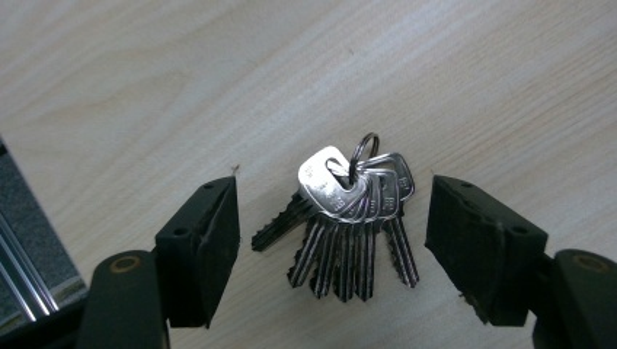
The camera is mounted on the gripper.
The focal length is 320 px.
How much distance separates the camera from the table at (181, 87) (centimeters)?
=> 13.0
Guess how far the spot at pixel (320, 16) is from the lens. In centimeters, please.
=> 12.7
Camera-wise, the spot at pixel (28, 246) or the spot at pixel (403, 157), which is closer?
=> spot at pixel (403, 157)
